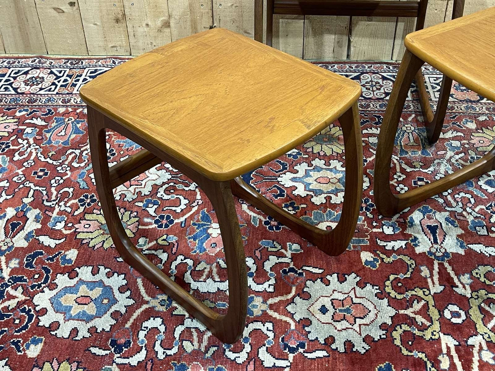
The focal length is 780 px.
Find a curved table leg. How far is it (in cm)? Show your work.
Position in the image: (151, 271)
Edges: (87, 109), (244, 327)
Apparent span = √((244 - 87)² + (327 - 109)²) = 269 px
Real span ≈ 54.2 cm
Depth = focal length × real span / apparent span = 780 × 54.2 / 269 = 157.2 cm
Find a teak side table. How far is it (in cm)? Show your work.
Position in the image: (221, 140)
Edges: (97, 78), (357, 214)
Apparent span = √((357 - 97)² + (214 - 78)²) = 293 px
Real span ≈ 56.5 cm
Depth = focal length × real span / apparent span = 780 × 56.5 / 293 = 150.4 cm
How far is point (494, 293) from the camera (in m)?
1.687
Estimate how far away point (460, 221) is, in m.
1.858
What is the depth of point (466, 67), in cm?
155.0
